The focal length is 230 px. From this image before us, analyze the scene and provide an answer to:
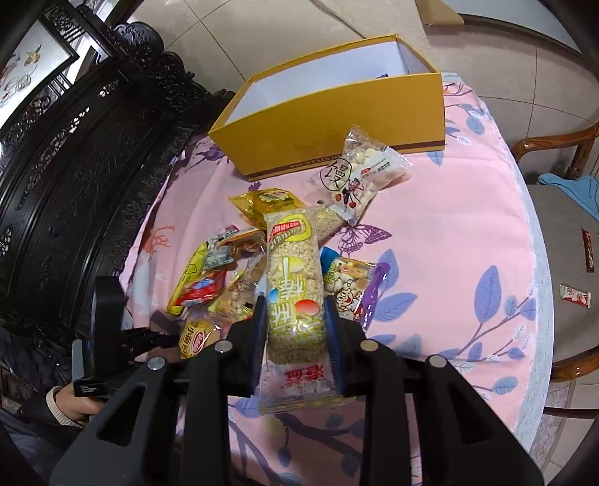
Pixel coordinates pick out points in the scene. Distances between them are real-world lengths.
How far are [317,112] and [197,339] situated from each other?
0.311 metres

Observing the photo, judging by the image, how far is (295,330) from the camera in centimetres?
10.0

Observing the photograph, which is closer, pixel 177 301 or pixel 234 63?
pixel 177 301

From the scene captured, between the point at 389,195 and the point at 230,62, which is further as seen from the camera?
the point at 230,62

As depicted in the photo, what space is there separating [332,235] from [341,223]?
0.76 inches

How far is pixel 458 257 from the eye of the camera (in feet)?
0.637

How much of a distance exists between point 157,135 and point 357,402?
0.701 m

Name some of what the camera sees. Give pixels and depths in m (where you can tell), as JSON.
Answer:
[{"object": "long puffed-rice bar packet", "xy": [294, 299], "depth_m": 0.109}, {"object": "blue cloth", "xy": [577, 191]}, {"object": "open yellow box", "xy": [337, 123], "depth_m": 0.258}, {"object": "wooden chair", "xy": [562, 262]}]

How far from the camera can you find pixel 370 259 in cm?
23.9

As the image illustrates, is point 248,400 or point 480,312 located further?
point 248,400

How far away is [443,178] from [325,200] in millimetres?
156

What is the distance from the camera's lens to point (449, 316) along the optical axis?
17.5cm

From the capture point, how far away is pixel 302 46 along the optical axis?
388mm

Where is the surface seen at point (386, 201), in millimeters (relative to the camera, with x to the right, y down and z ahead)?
(108, -52, 262)

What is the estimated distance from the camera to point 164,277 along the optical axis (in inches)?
14.61

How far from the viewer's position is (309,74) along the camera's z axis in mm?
380

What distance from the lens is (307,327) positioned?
0.327ft

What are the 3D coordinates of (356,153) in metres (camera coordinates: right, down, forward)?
(0.070, -0.109, 0.251)
